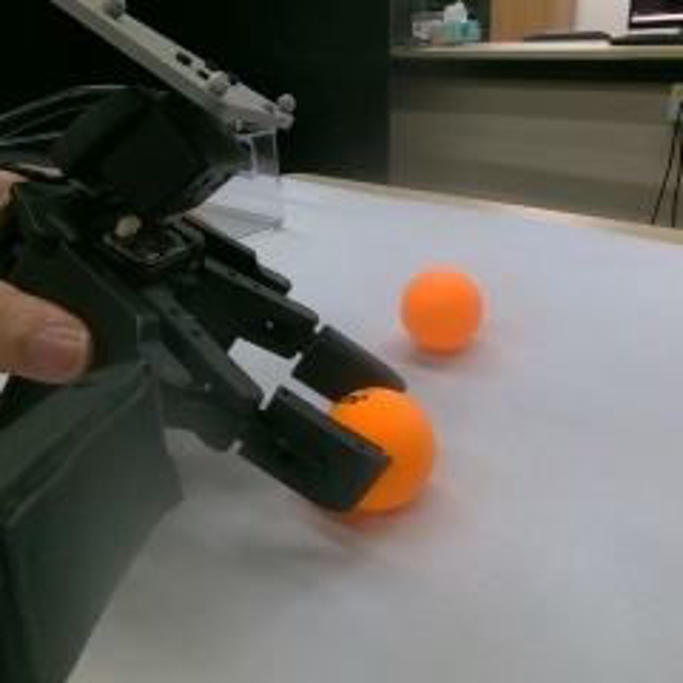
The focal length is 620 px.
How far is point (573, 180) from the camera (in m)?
1.592
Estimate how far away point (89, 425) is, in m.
0.071
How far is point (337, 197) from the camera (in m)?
0.569
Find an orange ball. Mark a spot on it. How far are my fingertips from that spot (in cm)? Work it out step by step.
Where the fingertips would meet: at (445, 388), depth ≈ 11.2 cm
Orange ball: at (374, 411), depth ≈ 19.2 cm
Ahead = object depth − fingertip depth = 19.2 − 11.2 = 8.0 cm
Right of the fingertips ≈ -1.6 cm
Down from the fingertips ≈ 1.3 cm
Total distance = √(ahead² + right² + down²) = √(8.0² + (-1.6)² + 1.3²) = 8.3 cm
